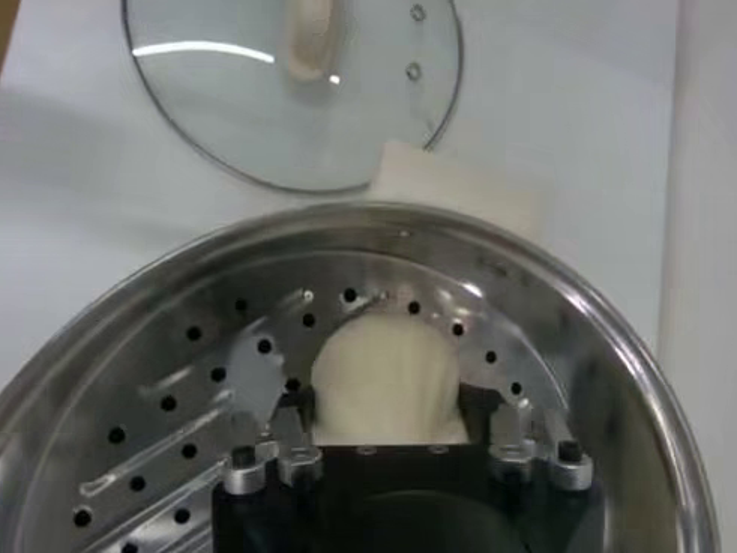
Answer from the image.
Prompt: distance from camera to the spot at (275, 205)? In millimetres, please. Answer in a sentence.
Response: Relative to the camera, the spot at (275, 205) sits at a depth of 395 mm.

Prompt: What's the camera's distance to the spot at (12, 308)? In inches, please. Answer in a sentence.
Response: The camera is separated from the spot at (12, 308) by 13.4 in.

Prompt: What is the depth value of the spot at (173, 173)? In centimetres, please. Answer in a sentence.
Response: Looking through the camera, the spot at (173, 173) is about 38.1 cm away.

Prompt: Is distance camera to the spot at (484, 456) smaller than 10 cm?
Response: No

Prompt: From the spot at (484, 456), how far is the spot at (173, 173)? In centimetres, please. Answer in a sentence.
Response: distance from the spot at (484, 456) to the spot at (173, 173) is roughly 32.1 cm

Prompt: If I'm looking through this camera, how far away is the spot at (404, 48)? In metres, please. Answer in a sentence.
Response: Looking through the camera, the spot at (404, 48) is about 0.443 m away.

